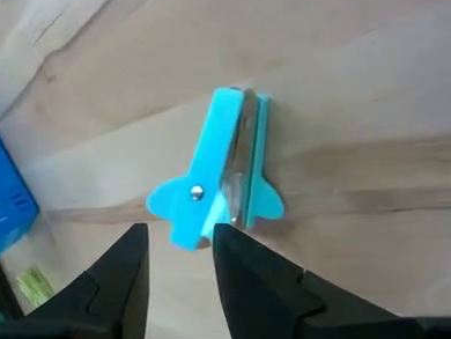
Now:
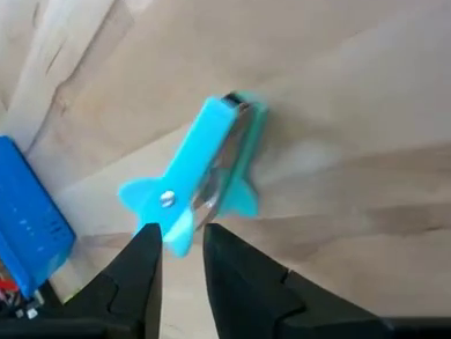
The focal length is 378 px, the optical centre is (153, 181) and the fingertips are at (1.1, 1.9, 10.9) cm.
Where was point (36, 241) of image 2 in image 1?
out of view
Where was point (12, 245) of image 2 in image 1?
out of view
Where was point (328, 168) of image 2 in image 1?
[321, 153]
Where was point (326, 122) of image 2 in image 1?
[326, 110]
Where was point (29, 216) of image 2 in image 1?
out of view
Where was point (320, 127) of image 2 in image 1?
[320, 115]
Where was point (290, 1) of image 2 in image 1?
out of view
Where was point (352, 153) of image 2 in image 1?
[347, 140]
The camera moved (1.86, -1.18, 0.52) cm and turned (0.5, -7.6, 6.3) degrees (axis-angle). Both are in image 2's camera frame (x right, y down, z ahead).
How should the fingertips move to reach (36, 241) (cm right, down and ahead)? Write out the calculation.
Match in image 1: out of view, so can't triangulate
Depth: about 33.8 cm
Right of the camera = (x - centre x) * depth / focal length = (36 - 153) * 33.8 / 378 = -10.5 cm
Down from the camera = (y - centre y) * depth / focal length = (241 - 181) * 33.8 / 378 = 5.4 cm
Offset = (right, down, depth) - fingertips = (-10.5, 5.4, 33.8) - (1.1, 1.9, 10.9) = (-11.6, 3.5, 22.9) cm
Between the fingers? no
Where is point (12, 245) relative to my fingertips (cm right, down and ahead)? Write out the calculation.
Match in image 1: out of view, so can't triangulate
Depth: about 32.4 cm
Right of the camera: about -12.2 cm
Down from the camera: about 5.6 cm
Offset = (right, down, depth) - fingertips = (-12.2, 5.6, 32.4) - (1.1, 1.9, 10.9) = (-13.3, 3.7, 21.5) cm
Between the fingers? no
